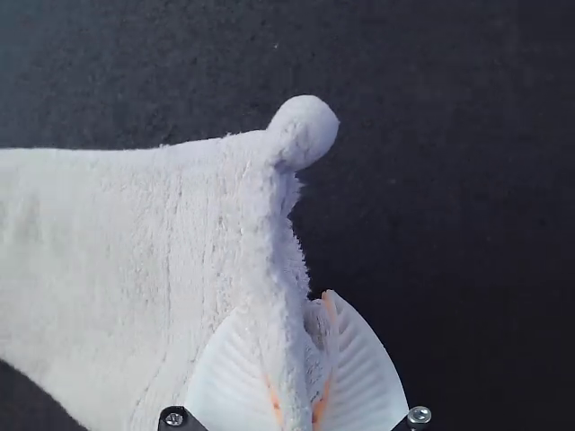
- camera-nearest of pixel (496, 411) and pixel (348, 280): Pixel (496, 411).
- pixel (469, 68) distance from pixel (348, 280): 4 inches.
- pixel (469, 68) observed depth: 7 inches.
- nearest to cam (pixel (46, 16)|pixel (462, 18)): Pixel (462, 18).
